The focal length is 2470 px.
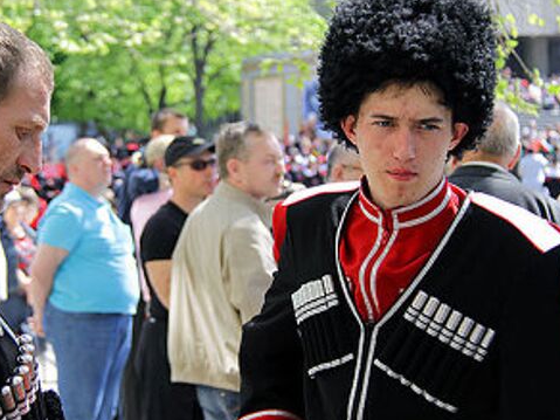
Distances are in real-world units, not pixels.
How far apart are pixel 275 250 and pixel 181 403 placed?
5.99 m

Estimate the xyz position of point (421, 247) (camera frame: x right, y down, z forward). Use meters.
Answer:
(0.34, 0.09, 5.98)

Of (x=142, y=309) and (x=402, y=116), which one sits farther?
(x=142, y=309)

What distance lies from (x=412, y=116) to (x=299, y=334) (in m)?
0.68

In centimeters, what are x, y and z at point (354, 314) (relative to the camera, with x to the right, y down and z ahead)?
(18, 25, 599)

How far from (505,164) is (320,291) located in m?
4.20

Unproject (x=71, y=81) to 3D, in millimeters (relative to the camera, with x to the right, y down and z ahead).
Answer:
(-6036, -3730, 71438)

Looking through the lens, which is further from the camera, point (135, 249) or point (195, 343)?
point (135, 249)

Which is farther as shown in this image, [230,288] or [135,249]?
[135,249]

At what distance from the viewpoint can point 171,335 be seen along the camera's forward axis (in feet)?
39.6

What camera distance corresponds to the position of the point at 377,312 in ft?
19.6

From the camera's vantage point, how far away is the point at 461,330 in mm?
5701

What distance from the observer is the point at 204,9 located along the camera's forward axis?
2987cm

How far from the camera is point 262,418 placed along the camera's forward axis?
6431mm

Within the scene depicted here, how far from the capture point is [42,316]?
14.5m

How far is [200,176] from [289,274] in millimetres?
7342

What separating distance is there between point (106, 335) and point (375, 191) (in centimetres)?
830

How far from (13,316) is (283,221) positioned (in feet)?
46.1

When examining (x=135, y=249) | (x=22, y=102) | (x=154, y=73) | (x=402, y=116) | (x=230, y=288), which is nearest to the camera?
(x=22, y=102)

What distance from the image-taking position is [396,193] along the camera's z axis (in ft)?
19.6

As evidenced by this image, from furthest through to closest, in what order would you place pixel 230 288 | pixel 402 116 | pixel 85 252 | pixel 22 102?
1. pixel 85 252
2. pixel 230 288
3. pixel 402 116
4. pixel 22 102

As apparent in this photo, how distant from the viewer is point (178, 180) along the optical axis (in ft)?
45.3

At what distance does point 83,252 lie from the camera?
14.3m
